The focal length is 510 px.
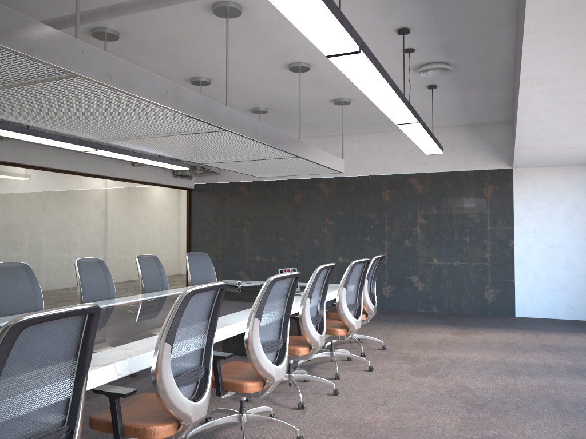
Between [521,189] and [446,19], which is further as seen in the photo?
[521,189]

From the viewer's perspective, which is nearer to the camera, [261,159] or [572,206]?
[261,159]

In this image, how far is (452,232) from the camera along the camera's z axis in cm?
910

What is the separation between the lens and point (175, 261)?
10821mm

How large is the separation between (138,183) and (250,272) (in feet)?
9.51

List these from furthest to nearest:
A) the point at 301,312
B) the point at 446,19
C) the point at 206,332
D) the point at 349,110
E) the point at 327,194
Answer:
the point at 327,194, the point at 349,110, the point at 446,19, the point at 301,312, the point at 206,332

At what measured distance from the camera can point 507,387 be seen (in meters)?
4.67

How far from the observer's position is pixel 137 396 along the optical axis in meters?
2.98

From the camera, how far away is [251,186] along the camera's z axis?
1070 cm

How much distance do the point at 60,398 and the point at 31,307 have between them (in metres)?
3.08

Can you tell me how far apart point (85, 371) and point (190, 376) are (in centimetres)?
76

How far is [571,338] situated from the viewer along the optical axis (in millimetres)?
6857

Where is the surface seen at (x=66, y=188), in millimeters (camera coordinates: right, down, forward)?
(-3641, -493, 8164)

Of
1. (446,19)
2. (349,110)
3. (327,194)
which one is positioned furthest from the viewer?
(327,194)

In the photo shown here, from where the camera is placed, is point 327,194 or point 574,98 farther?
point 327,194

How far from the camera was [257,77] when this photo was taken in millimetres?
6257

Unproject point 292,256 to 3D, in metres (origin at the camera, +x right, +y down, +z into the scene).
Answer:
(-0.02, 0.75, 10.30)

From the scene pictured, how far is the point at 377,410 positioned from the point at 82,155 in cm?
646

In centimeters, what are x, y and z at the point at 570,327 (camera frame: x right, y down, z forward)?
(419, 163, 766)

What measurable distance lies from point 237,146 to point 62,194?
4.25 meters

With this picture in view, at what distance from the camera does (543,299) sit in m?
8.50

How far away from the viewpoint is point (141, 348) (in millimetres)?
2930

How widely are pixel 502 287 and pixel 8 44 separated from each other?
8.30 meters
